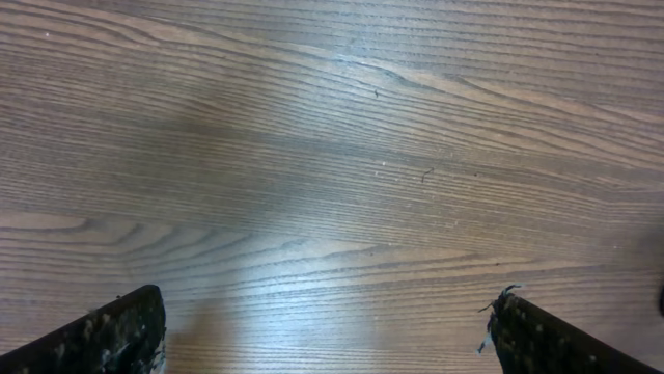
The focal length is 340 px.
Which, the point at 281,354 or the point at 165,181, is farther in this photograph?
the point at 281,354

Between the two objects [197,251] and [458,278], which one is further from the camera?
[458,278]

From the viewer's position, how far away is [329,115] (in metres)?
0.285

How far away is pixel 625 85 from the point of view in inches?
12.49

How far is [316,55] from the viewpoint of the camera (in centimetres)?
27.1

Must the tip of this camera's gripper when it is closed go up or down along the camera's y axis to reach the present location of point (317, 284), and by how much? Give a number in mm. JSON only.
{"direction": "down", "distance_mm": 60}

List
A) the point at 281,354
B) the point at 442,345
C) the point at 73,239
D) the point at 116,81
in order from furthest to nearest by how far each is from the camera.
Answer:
the point at 442,345, the point at 281,354, the point at 73,239, the point at 116,81

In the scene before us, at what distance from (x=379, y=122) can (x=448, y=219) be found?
120mm

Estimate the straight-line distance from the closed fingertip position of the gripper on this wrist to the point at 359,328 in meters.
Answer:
0.280

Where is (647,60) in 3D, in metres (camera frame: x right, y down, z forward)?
(0.295, -0.119, 0.313)

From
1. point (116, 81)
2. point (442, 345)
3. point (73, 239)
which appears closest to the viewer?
point (116, 81)

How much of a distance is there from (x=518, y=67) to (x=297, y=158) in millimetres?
212

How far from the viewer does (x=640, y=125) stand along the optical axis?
13.04 inches

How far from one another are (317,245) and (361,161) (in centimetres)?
8.9

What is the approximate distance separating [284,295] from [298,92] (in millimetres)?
190

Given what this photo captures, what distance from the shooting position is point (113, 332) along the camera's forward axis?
7.3cm

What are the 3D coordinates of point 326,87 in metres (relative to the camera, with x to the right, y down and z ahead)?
(-0.006, -0.082, 0.279)

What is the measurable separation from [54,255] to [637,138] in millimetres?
556

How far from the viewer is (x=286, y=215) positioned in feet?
0.999

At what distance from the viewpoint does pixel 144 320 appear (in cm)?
8.6

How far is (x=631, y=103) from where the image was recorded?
32.3cm

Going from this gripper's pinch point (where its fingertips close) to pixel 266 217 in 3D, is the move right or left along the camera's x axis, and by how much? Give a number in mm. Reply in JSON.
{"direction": "left", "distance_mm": 59}

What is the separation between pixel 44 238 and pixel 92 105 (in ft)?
0.401

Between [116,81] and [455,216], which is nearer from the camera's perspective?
[116,81]

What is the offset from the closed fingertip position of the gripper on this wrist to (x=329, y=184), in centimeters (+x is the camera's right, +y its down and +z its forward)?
(-0.2, -3.7, 20.7)

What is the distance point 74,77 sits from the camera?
9.88 inches

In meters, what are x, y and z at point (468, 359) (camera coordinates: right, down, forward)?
(0.155, 0.198, 0.384)
